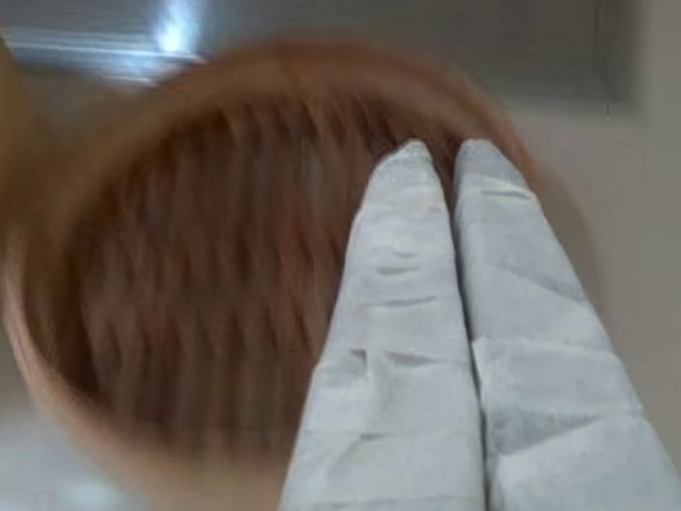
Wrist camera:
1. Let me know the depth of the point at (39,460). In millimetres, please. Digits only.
478
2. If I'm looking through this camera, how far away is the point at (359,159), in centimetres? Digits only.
51.1
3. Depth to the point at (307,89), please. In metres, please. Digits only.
0.544
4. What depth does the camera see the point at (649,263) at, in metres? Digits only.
0.498
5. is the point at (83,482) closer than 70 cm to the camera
Yes.
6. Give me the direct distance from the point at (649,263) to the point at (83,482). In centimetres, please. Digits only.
32.6
